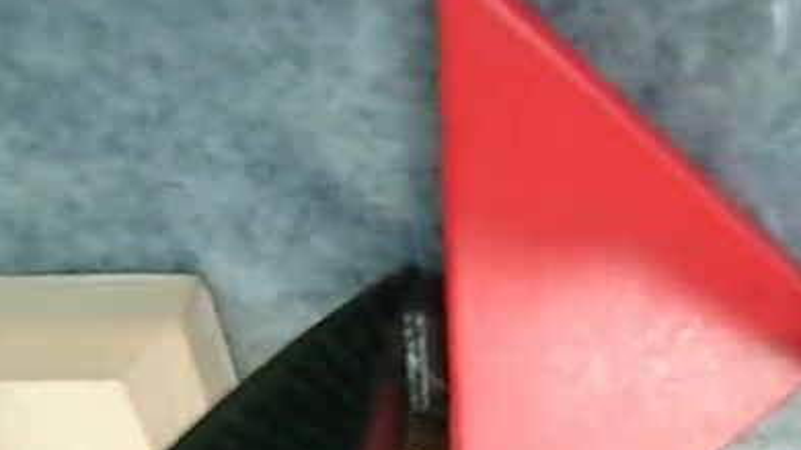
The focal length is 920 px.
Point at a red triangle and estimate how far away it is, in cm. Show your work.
Location: (633, 325)
Endpoints: (448, 273), (791, 262)
Apparent size = √((791 - 448)² + (273 - 262)²) = 343 px
Real size ≈ 3.8 cm
Depth = focal length × real size / apparent size = 920 × 3.8 / 343 = 10.2 cm
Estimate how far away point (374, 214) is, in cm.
11.0
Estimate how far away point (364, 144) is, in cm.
10.5
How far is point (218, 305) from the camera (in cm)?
11.9
